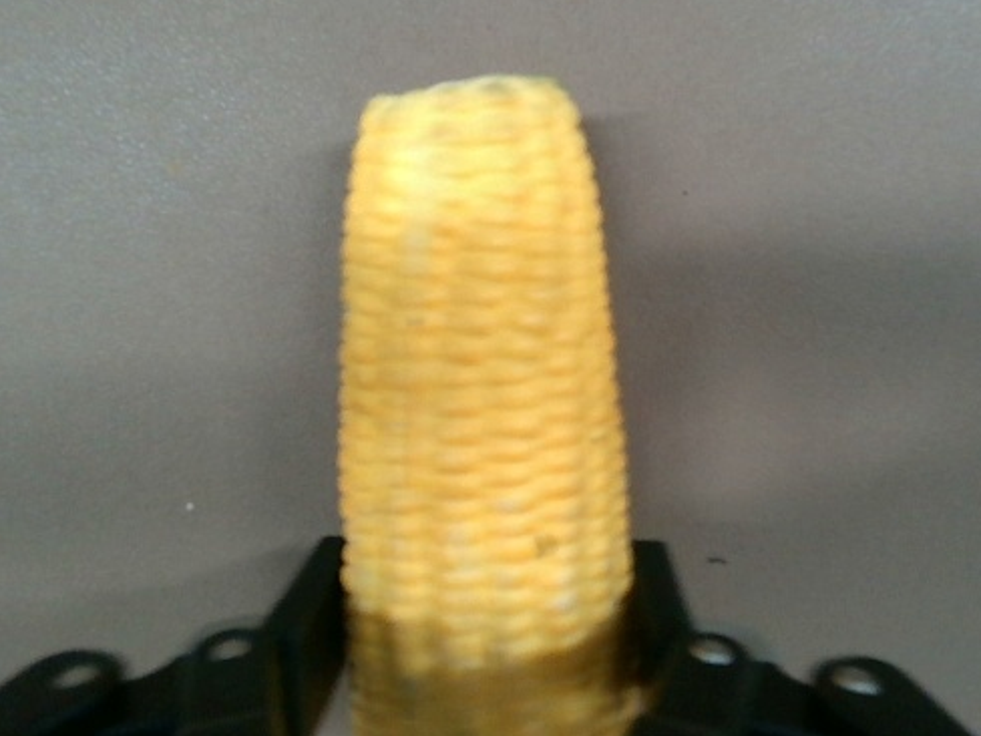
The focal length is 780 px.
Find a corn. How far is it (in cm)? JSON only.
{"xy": [485, 505], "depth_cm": 11.8}
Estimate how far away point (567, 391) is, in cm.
12.1
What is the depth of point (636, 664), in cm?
13.3
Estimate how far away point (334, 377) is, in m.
0.16
